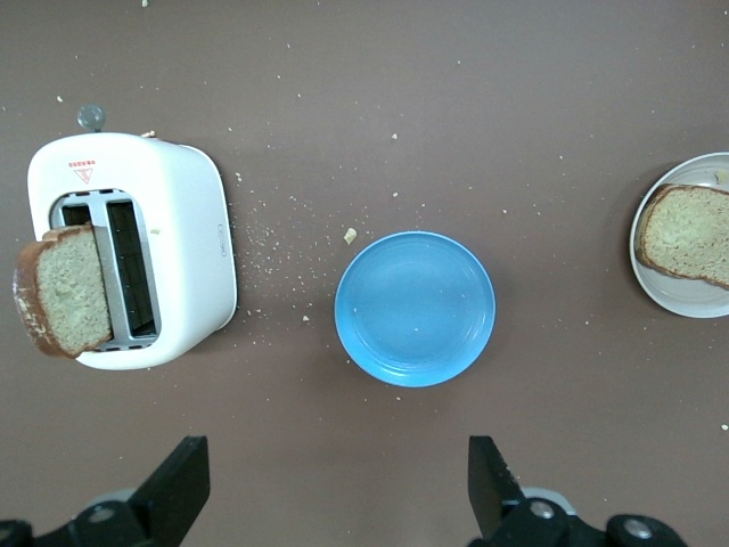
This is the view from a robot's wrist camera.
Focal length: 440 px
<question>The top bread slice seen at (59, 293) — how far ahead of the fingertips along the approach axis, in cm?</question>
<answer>Approx. 19.4 cm.</answer>
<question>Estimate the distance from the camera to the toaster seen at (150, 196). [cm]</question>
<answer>Approx. 39.0 cm.</answer>
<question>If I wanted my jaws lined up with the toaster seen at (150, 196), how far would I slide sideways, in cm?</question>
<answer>18.3 cm to the left.</answer>
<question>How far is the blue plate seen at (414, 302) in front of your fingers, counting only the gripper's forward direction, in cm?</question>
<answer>Approx. 39.7 cm.</answer>
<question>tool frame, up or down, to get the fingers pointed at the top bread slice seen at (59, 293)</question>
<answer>Up.</answer>
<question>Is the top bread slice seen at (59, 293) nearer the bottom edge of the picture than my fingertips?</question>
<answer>No.</answer>
